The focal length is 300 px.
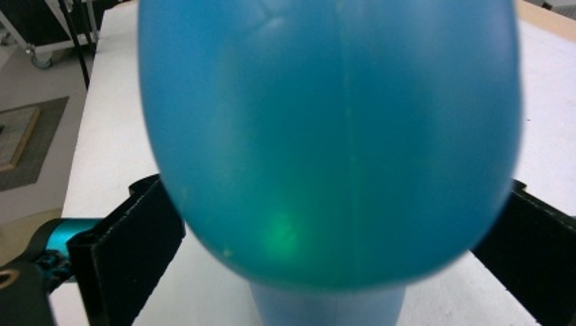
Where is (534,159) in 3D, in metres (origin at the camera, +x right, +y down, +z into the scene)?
(0.177, -0.002, 0.210)

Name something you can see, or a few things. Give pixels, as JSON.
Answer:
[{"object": "bottle", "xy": [332, 136]}]

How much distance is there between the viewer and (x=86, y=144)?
0.877 ft

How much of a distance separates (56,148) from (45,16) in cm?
88.1

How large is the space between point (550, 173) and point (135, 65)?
1.372 ft

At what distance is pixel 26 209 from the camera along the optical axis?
1.109m

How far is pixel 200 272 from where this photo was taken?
0.178 meters

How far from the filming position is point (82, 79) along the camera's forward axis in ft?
5.734

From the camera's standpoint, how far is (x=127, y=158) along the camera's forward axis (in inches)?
9.85

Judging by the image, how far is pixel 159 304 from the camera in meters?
0.167

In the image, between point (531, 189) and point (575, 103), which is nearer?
point (531, 189)

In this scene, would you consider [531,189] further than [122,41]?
No

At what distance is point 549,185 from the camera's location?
0.642 feet

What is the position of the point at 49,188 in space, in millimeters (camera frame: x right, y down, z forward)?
(-952, 103, 1172)

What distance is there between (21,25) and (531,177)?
93.61 inches

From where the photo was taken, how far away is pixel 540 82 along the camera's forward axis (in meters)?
0.267

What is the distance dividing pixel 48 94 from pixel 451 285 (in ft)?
7.003
